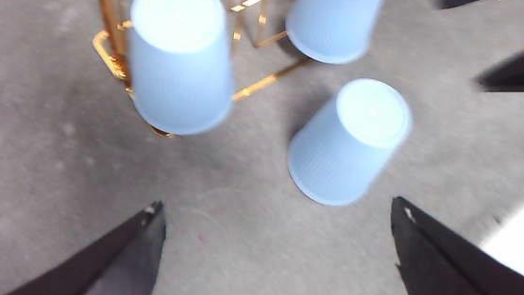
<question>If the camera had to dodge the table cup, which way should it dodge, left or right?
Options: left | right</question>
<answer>left</answer>
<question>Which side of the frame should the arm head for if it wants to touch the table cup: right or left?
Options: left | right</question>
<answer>right</answer>
